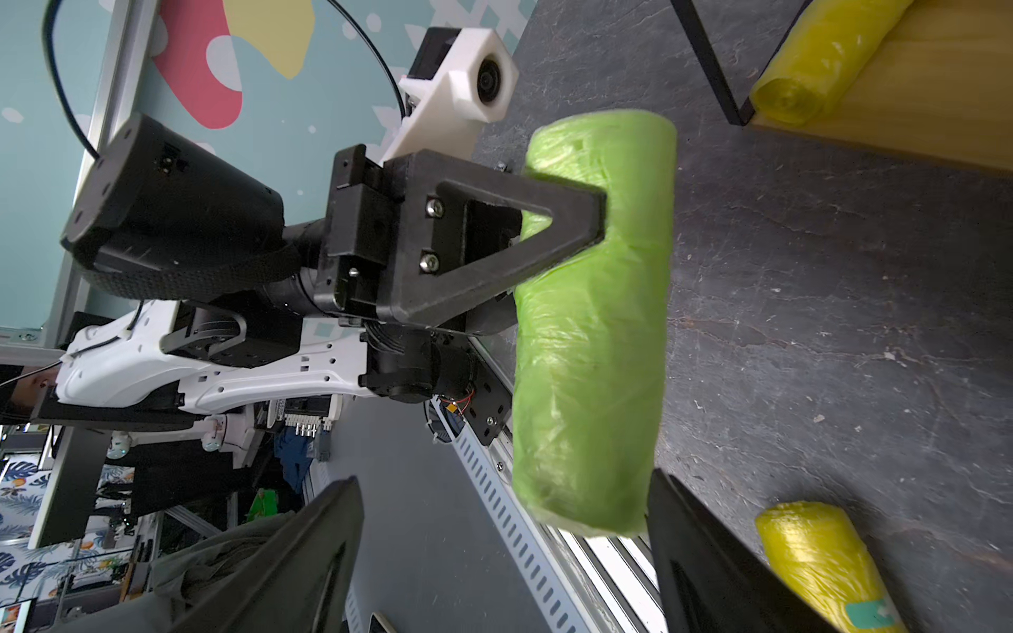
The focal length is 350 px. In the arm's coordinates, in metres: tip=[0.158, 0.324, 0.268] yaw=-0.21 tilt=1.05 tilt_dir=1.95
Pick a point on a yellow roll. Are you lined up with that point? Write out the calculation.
Yellow roll: at (839, 31)
Spot straight below the gripper: (546, 500)
Offset right in the picture ≈ 0.119 m
Offset up in the picture ≈ 0.251 m
Picture right, in the arm's axes = (cos(yaw), sin(yaw)) = (cos(-0.21), sin(-0.21)) = (0.978, -0.208)
Picture up, in the arm's axes = (-sin(yaw), cos(yaw)) = (0.208, 0.978)
Move = offset right × picture right + offset up × picture up = 0.119 × (0.978, -0.208) + 0.251 × (0.208, 0.978) = (0.169, 0.221) m
New position = tip + move = (0.158, 0.324) + (0.169, 0.221) = (0.327, 0.545) m
Length of the move = √(0.169² + 0.221²) = 0.278 m
Lined up (within 0.02 m)? 0.278 ≥ 0.02, so no
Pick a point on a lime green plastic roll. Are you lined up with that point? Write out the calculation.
Lime green plastic roll: at (589, 383)
Spot straight below the gripper: (546, 500)
Offset right in the picture ≈ 0.016 m
Offset up in the picture ≈ 0.032 m
Picture right, in the arm's axes = (cos(yaw), sin(yaw)) = (cos(-0.21), sin(-0.21)) = (0.978, -0.208)
Picture up, in the arm's axes = (-sin(yaw), cos(yaw)) = (0.208, 0.978)
Move = offset right × picture right + offset up × picture up = 0.016 × (0.978, -0.208) + 0.032 × (0.208, 0.978) = (0.022, 0.028) m
New position = tip + move = (0.158, 0.324) + (0.022, 0.028) = (0.180, 0.352) m
Length of the move = √(0.022² + 0.028²) = 0.036 m
Lined up (within 0.02 m)? 0.036 ≥ 0.02, so no
